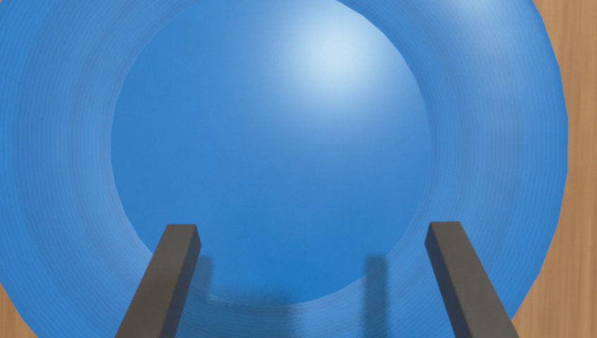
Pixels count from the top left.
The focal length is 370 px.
the point at (536, 118) L-R distance from jaws: 102 millimetres right
sideways alignment to the plate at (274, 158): 17 millimetres left
the point at (499, 139) side-to-side offset from the gripper axis: 88 millimetres right
the point at (505, 286) left/right from fingers: 89 millimetres right
end effector to the plate axial: 67 millimetres
the point at (499, 139) along-axis offset from fingertips: 67 millimetres
TCP to the point at (505, 286) along tool axis: 24 millimetres
the point at (536, 118) approach depth from fingertips: 70 millimetres
